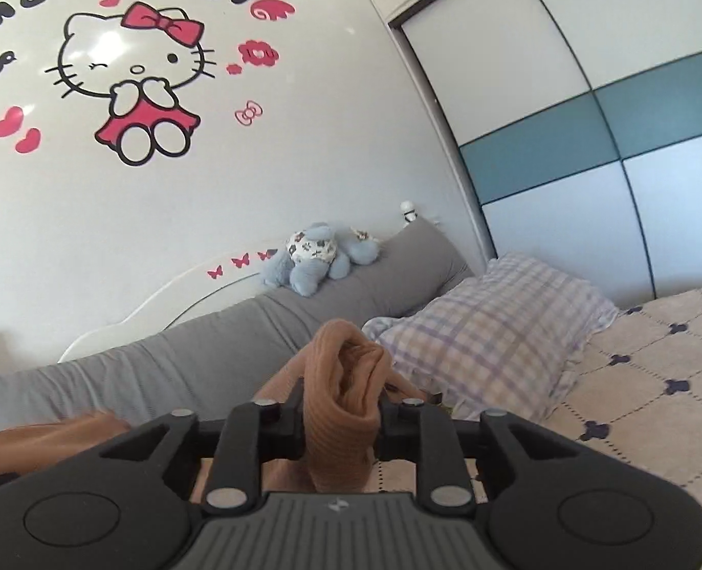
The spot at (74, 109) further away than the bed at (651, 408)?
Yep.
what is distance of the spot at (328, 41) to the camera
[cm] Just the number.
136.3
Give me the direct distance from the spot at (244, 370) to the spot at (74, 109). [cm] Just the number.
80.8
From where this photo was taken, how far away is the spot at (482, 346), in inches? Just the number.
27.8
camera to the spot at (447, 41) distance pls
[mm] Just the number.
1521
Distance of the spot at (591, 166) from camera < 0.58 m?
Nope.
